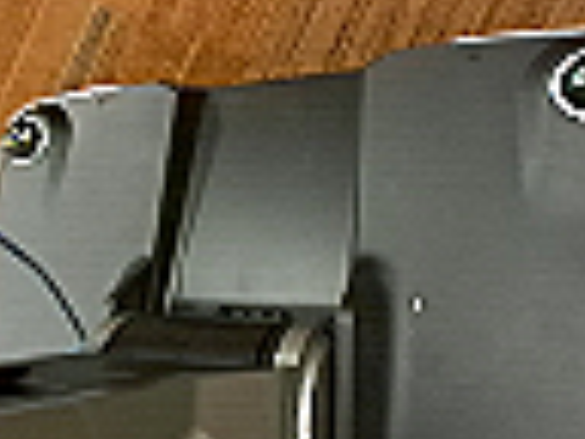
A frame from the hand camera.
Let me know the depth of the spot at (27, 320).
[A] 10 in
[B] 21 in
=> B
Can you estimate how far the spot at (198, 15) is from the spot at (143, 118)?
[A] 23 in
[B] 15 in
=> B
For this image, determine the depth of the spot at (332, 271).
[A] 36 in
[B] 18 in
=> B
